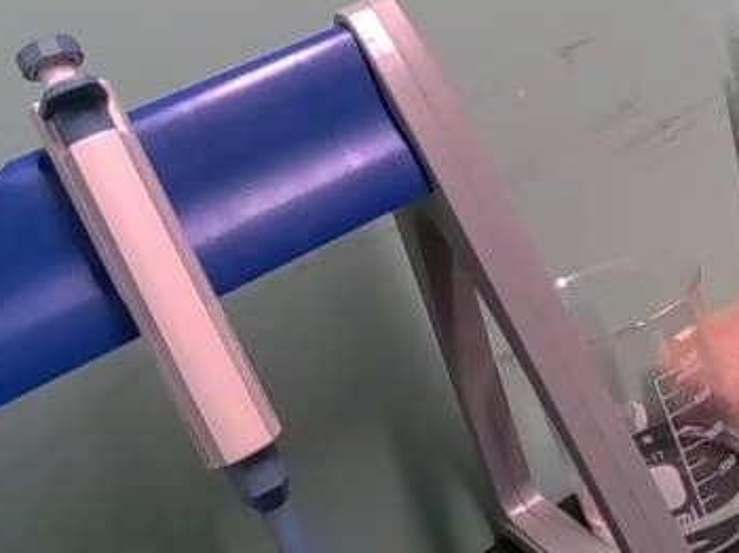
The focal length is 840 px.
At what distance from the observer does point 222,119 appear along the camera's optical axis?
275mm

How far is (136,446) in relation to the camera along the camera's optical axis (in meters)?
0.427

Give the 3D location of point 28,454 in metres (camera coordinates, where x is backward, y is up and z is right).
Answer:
(-0.414, -0.084, -0.161)

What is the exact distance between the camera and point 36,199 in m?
0.266

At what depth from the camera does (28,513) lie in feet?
1.367

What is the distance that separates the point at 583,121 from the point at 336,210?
0.251 m

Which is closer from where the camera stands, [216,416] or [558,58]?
[216,416]

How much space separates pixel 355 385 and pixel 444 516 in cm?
9.4

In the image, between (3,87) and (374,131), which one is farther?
(3,87)

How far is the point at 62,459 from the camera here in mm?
418

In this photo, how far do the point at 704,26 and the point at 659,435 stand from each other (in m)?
0.275

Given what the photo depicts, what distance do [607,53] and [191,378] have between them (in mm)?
344

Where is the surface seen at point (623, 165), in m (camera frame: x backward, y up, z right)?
(-0.496, 0.068, 0.156)

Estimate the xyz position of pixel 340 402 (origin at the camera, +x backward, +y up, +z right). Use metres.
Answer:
(-0.457, -0.067, -0.014)

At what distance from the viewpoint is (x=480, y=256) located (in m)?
0.294

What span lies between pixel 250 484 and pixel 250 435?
0.056ft

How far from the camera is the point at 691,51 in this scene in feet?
1.649

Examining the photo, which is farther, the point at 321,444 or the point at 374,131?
the point at 321,444

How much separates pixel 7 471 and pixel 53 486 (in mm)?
22

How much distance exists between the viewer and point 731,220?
52.5cm

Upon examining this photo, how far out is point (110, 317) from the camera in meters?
0.273
